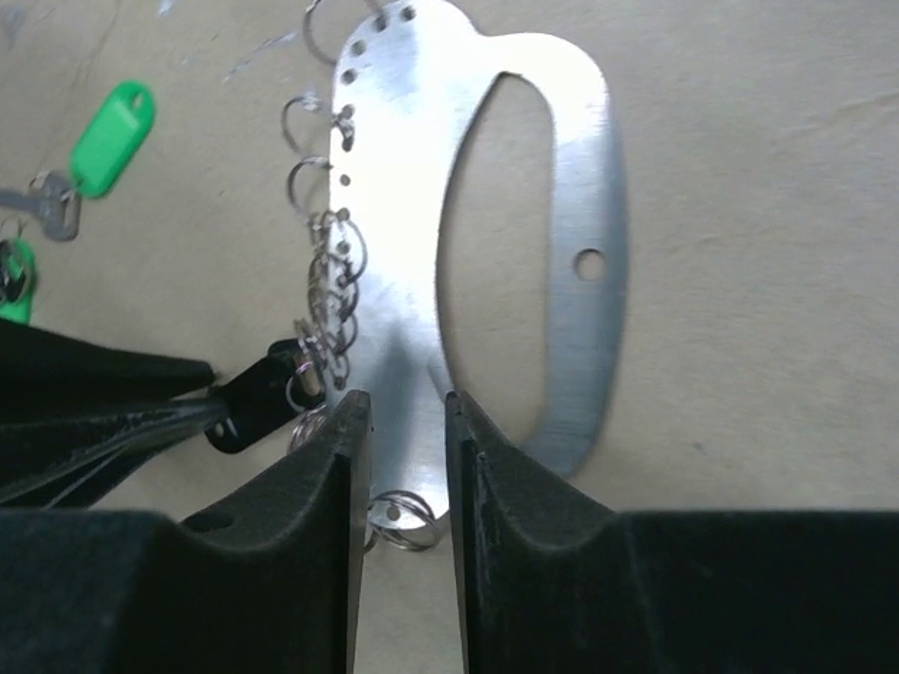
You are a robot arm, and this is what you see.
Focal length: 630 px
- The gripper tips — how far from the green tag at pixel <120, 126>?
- 15.9 cm
